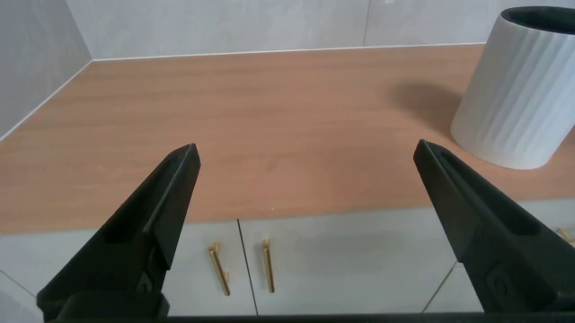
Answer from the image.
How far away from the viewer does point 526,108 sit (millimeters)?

411 millimeters.

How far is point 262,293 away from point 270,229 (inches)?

9.9 inches.

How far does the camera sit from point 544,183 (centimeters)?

44.5 centimeters.

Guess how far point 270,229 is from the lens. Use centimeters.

42.2 centimeters.

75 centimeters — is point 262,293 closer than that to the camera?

Yes.

